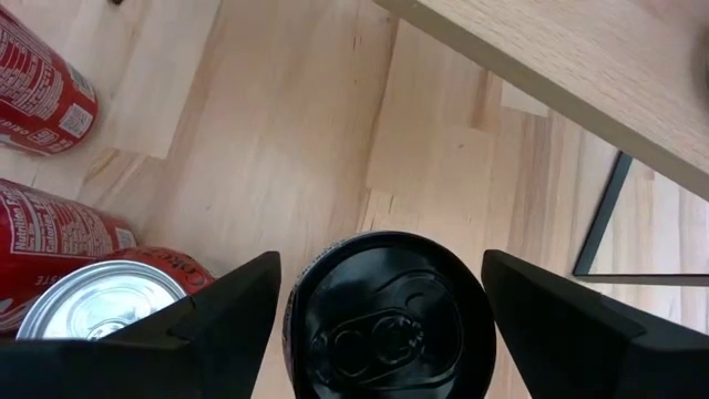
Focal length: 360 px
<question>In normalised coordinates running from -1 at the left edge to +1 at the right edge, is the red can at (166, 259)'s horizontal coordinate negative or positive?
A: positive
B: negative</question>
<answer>B</answer>
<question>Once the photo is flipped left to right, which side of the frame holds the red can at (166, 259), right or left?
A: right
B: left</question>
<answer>A</answer>
